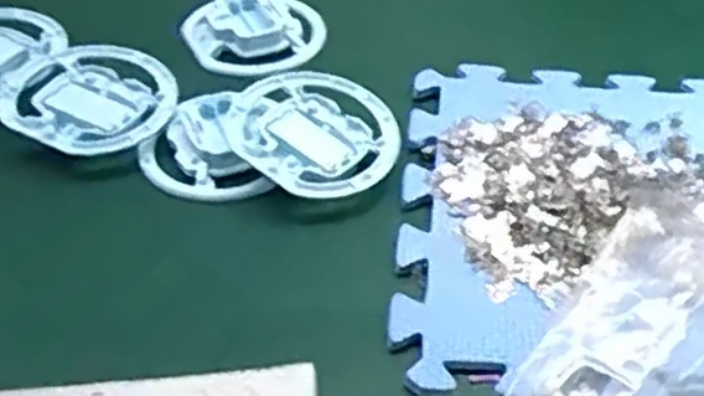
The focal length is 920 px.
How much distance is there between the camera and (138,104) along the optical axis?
26.77 inches

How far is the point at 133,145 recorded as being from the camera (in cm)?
64.2

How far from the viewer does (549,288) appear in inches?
20.41

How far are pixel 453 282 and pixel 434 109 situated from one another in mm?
180

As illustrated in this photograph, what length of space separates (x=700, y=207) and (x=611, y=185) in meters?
0.057

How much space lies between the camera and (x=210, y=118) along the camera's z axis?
0.662m

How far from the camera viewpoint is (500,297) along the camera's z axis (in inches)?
20.40

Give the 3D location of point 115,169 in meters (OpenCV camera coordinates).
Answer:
(-0.155, -0.019, 0.639)

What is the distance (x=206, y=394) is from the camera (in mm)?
477

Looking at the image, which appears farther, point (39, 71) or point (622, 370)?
point (39, 71)

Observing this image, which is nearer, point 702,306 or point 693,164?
point 702,306

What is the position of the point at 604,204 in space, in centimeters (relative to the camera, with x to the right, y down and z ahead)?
(15.5, 0.4, 55.2)

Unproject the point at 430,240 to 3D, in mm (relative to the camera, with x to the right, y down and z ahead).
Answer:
(48, 25, 555)

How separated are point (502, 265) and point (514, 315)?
0.036 m

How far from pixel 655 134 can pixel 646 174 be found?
0.158ft

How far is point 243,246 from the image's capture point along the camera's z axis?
624mm

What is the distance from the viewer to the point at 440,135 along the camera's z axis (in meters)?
0.633

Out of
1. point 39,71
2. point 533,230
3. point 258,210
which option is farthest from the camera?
point 39,71

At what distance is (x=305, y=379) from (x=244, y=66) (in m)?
0.326

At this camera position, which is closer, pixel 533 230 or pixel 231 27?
pixel 533 230

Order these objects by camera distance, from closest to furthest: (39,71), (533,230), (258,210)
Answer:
(533,230)
(258,210)
(39,71)

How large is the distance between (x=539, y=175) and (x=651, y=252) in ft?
0.344

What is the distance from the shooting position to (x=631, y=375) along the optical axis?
438 millimetres
